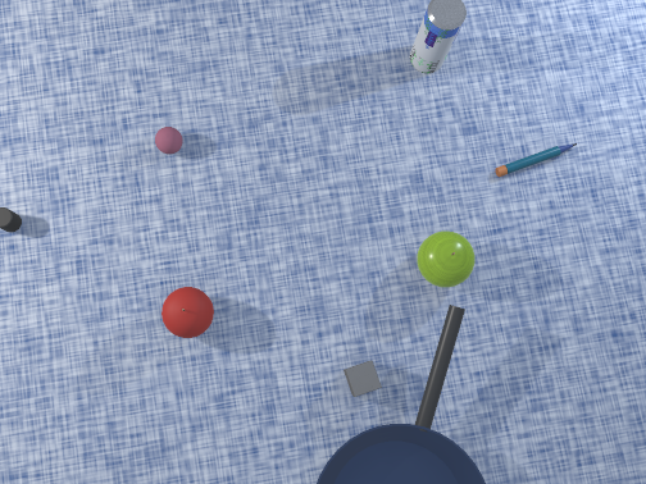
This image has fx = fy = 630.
Prompt: How far does the camera sit from the can seen at (437, 32)? Reply in plain English.
Response: The can seen at (437, 32) is at a depth of 872 mm.

Prompt: Is the separation between the cube seen at (362, 378) and the camera under 2000 mm?
Response: yes

Prompt: Please compute the straight-line distance between the cube seen at (362, 378) and the can seen at (437, 32). Reply in plain English.
Response: Going straight from the cube seen at (362, 378) to the can seen at (437, 32) covers 482 mm.

Prompt: Estimate how far point (210, 318) lies from the ball seen at (168, 140) in the physical scene. Reply in plain English.
Response: In the real scene, the ball seen at (168, 140) and point (210, 318) are separated by 265 mm, point to point.

Prompt: Determine whether point (210, 318) is positioned at a distance of less than 400 mm from the camera.
Response: no

Prompt: Estimate the distance from the camera to the ball seen at (168, 140). Reply in plain English.
Response: The depth of the ball seen at (168, 140) is 903 mm.

Prompt: For this image, determine the depth of point (13, 136). Reply in plain English.
Response: Point (13, 136) lies at roughly 931 mm from the camera.

